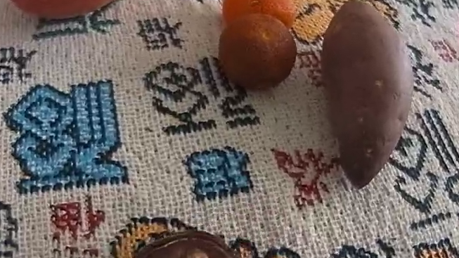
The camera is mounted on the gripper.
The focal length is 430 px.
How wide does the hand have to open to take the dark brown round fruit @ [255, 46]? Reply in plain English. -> Approximately 1.2 inches.
